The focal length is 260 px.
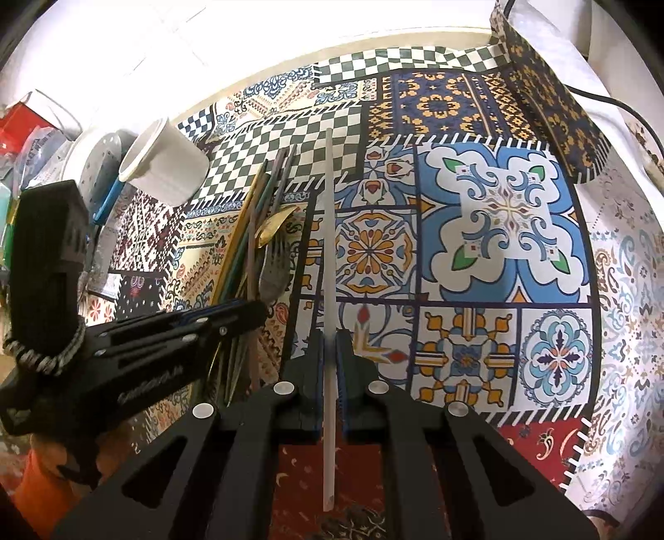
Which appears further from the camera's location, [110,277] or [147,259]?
[110,277]

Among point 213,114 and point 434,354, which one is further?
point 213,114

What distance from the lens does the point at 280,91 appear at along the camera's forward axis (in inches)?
10.45

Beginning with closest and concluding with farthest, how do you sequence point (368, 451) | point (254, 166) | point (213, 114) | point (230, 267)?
point (368, 451) → point (230, 267) → point (254, 166) → point (213, 114)

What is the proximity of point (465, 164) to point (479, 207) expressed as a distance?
0.039 metres

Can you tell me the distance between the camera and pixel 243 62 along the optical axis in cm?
25.3

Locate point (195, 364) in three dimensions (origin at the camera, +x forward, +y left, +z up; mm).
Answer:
(85, 50, -35)

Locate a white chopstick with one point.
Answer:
(329,249)

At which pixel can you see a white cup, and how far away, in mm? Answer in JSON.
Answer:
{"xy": [166, 164], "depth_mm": 224}

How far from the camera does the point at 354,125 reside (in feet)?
0.696

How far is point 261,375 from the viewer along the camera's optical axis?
0.567 feet

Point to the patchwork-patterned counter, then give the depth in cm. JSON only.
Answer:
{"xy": [498, 249], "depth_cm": 13.6}

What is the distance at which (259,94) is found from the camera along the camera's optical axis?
280 millimetres

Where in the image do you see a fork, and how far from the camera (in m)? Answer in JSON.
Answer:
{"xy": [274, 270], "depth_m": 0.187}

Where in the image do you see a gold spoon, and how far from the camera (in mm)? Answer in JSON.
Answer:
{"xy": [274, 223], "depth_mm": 189}

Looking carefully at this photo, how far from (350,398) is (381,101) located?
25.9 centimetres

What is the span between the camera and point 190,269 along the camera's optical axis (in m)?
0.236

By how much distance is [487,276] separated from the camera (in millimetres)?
136

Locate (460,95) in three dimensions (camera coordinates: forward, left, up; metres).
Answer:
(0.181, -0.134, 0.176)

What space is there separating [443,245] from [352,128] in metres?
0.141

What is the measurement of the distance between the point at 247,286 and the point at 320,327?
6.3cm

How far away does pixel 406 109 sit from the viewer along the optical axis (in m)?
0.197
